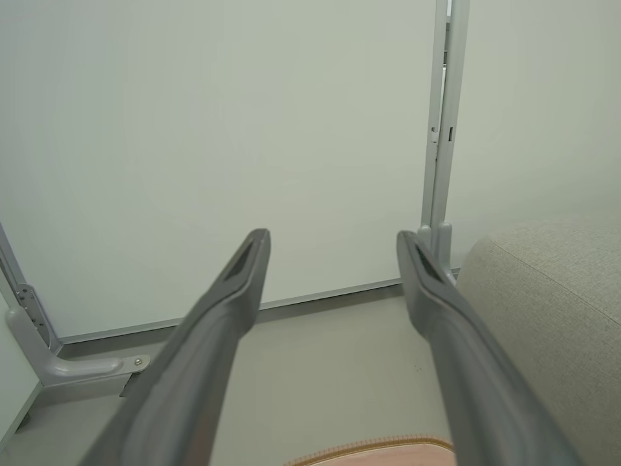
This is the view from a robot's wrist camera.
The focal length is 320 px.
### Identify the one closer to the camera: the seat @ (608,310) or pixel (408,243).
pixel (408,243)

### Identify the one closer to the camera: pixel (90,271) or pixel (212,30).
pixel (212,30)

### Identify the one closer to the camera: pixel (108,23) or pixel (403,408).
pixel (108,23)

